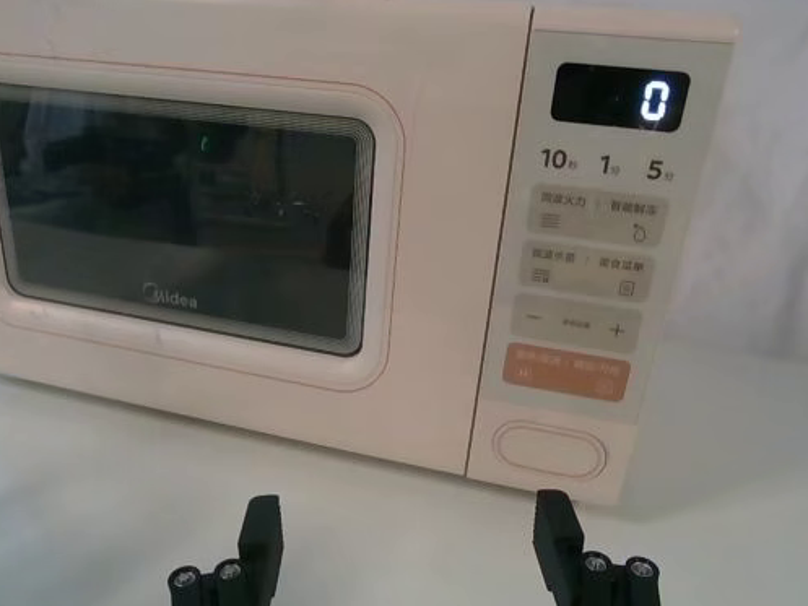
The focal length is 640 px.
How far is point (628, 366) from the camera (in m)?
0.303
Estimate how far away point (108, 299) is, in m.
0.376
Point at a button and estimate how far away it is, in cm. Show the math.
Position in the image: (529, 445)
Opposite edges: (493, 439), (604, 461)
Apparent size = sqrt((604 - 493)**2 + (461 - 439)**2) = 113 px
Real size ~ 5.7 cm
Depth = focal length * real size / apparent size = 640 * 5.7 / 113 = 32.3 cm
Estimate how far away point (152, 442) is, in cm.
37.9
